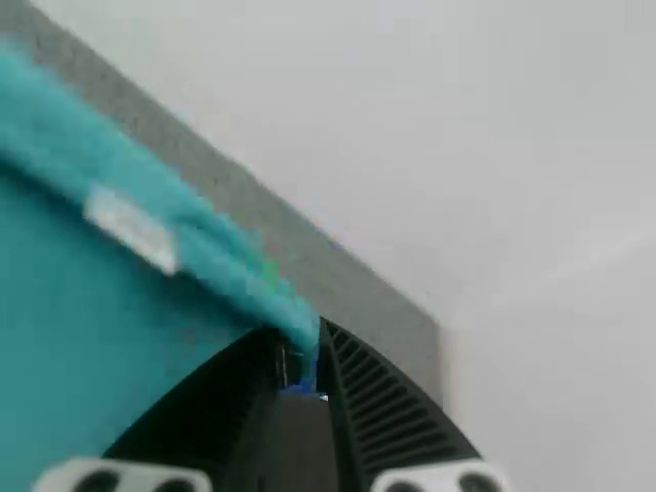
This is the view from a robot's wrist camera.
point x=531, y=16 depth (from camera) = 44.5 centimeters
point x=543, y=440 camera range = 55.7 centimeters
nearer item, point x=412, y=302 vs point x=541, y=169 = point x=541, y=169
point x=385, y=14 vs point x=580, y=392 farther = point x=580, y=392
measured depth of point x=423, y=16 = 46.2 centimeters
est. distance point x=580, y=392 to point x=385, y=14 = 48.1 centimeters
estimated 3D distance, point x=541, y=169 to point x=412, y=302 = 27.6 centimeters
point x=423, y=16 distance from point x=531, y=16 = 10.2 centimeters
